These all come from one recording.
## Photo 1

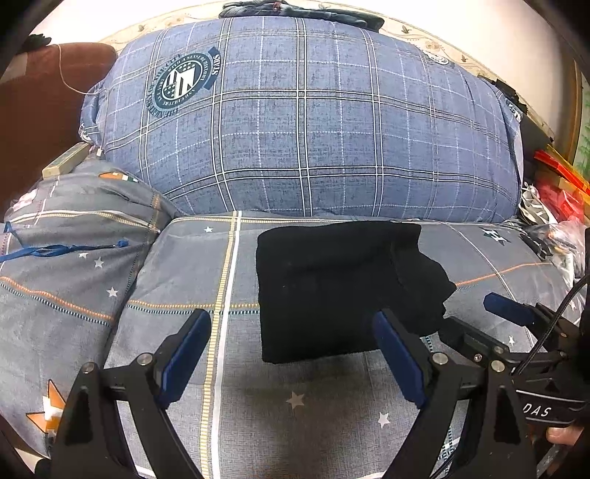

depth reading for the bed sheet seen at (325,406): 0.17 m
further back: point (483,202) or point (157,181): point (483,202)
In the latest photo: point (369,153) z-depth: 0.40 m
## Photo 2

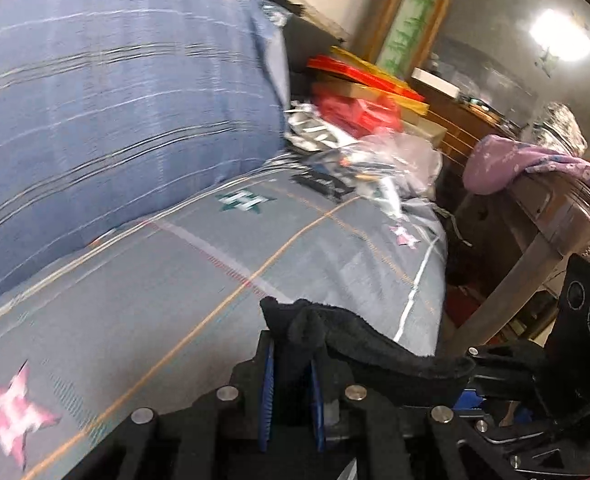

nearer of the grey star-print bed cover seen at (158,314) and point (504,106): the grey star-print bed cover seen at (158,314)
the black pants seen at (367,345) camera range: 0.12 m
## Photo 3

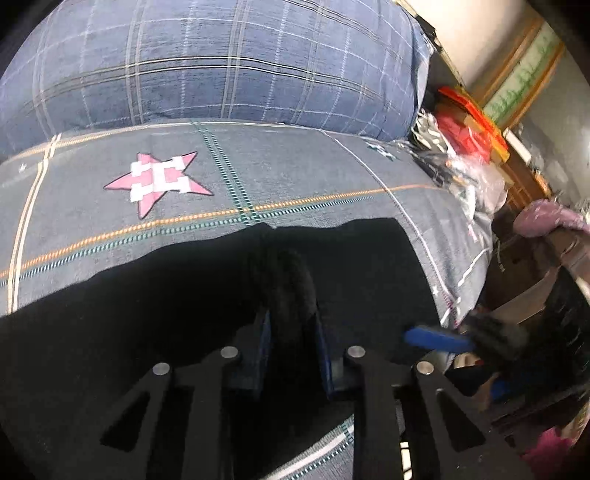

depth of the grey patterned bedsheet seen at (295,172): 0.26 m
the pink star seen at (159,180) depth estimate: 0.18 m
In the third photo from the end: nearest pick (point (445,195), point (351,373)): point (351,373)
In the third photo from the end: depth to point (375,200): 0.46 m
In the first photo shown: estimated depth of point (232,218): 0.41 m
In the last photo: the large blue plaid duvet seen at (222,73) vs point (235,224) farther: the large blue plaid duvet seen at (222,73)
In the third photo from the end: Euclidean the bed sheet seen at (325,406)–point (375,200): 0.41 m
